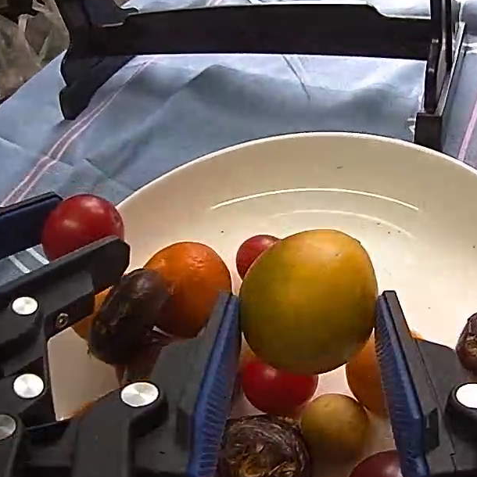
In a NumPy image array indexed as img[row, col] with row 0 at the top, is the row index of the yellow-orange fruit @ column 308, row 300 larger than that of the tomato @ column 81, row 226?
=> yes
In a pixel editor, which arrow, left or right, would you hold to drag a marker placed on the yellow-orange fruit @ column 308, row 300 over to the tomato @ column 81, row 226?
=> left
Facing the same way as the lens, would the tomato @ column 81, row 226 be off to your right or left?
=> left
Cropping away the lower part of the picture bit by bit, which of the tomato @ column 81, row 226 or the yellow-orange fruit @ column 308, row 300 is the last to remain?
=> the tomato
